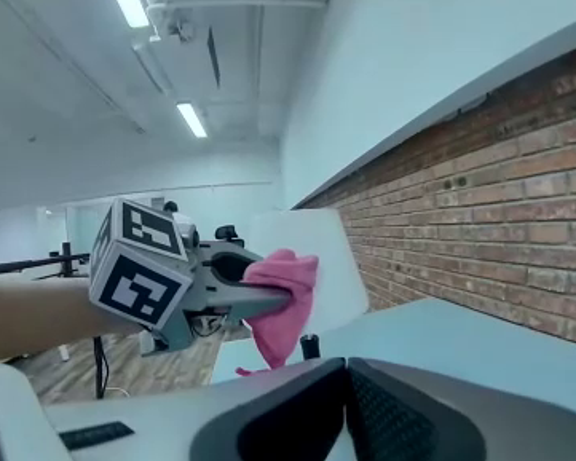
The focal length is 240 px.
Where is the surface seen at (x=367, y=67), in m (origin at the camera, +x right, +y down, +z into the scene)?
(0.325, -0.747, 0.928)

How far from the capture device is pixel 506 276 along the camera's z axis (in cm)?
47.4

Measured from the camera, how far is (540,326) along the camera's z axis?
0.361m

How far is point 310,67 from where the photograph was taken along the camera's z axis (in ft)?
6.329

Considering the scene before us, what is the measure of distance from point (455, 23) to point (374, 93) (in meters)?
0.494

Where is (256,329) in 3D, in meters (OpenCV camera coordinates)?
(-0.039, 0.110, 0.264)

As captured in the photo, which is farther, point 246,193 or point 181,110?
point 246,193

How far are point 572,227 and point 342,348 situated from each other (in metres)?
0.638

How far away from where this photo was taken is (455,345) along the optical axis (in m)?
0.457

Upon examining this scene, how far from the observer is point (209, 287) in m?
0.223

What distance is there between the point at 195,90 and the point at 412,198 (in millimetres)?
2748

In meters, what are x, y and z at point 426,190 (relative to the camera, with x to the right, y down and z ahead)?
(0.525, -0.159, 0.810)

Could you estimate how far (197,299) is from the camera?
0.668ft

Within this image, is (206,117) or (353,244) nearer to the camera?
(353,244)

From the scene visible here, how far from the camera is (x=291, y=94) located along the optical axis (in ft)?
9.887

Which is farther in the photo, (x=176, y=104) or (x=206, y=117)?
(x=206, y=117)

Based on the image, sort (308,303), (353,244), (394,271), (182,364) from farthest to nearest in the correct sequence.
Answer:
(182,364), (353,244), (394,271), (308,303)

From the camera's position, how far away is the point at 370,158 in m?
1.140

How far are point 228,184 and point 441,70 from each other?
4435 millimetres

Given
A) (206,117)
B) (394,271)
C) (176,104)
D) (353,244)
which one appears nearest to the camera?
(394,271)

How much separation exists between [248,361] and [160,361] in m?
1.998

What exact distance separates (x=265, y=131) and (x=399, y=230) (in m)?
4.060

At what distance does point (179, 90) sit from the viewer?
2.534 m
